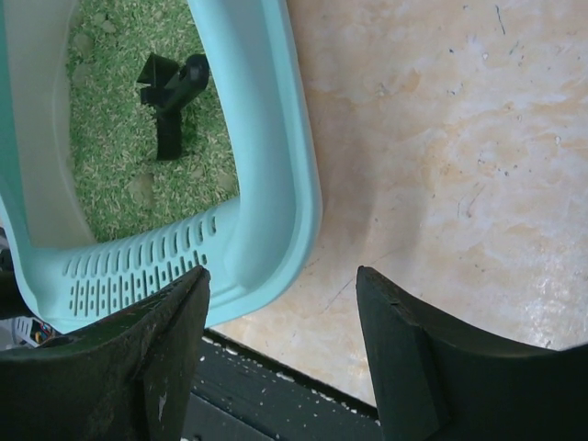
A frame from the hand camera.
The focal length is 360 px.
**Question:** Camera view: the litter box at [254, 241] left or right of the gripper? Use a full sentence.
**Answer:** With the gripper as reference, the litter box sits to the left.

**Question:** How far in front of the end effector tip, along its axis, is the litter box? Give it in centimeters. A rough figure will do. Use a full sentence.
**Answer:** In the gripper's forward direction, the gap from the tips to the litter box measures 6 centimetres.

